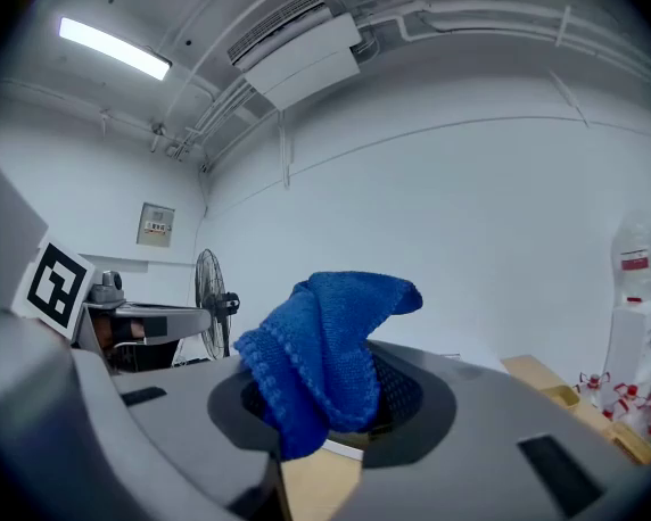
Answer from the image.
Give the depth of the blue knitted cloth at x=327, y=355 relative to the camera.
8.2 cm.
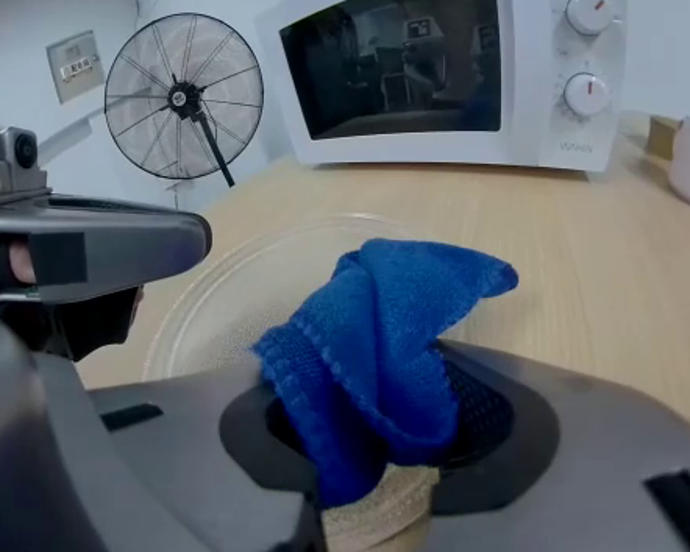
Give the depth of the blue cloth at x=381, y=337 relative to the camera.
9.4 cm.
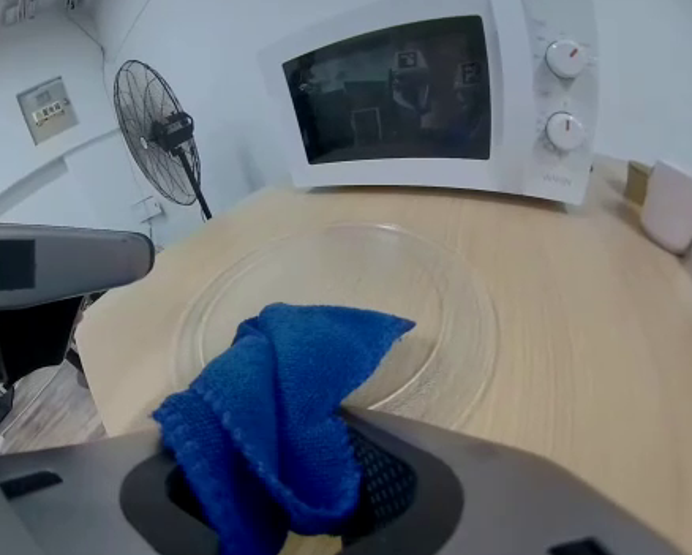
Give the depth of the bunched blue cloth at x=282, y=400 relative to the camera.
8.2 cm.
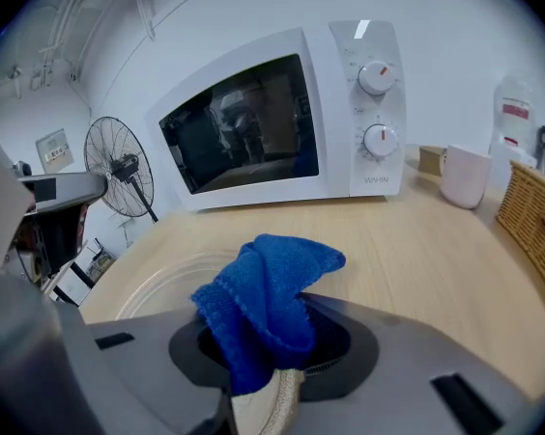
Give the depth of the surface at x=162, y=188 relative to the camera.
101.2 cm.
